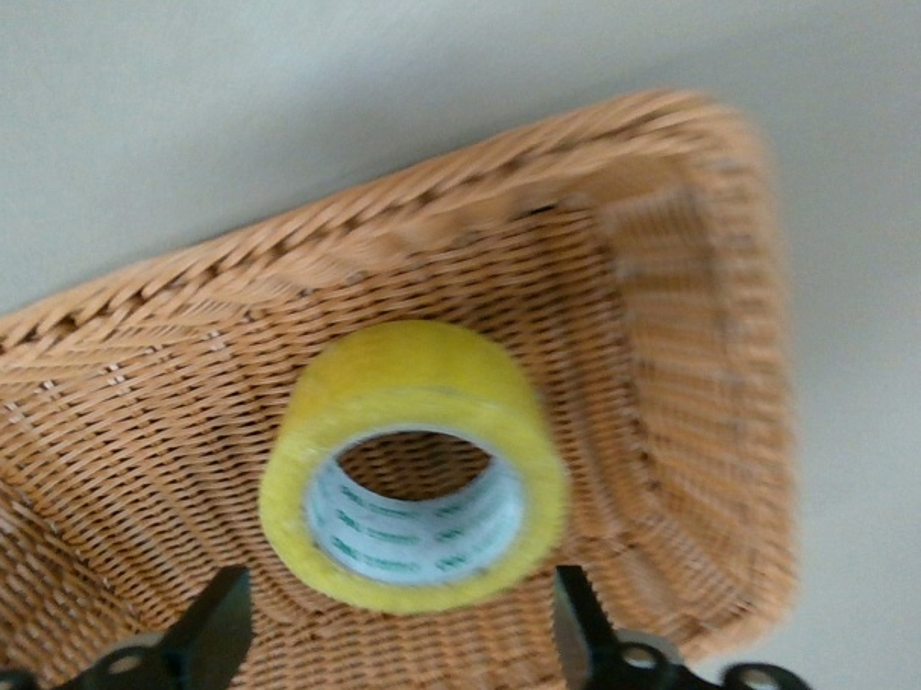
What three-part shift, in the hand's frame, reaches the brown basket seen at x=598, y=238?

0.073 meters to the right, 0.105 meters up, 0.078 meters forward

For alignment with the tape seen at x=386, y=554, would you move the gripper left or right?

left

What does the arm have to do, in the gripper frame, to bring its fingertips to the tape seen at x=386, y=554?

0.012 meters to the left, 0.025 meters down, 0.079 meters forward

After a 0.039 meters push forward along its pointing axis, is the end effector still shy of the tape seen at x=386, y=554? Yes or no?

yes

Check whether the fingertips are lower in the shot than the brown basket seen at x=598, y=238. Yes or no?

yes

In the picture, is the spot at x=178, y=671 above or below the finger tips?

below

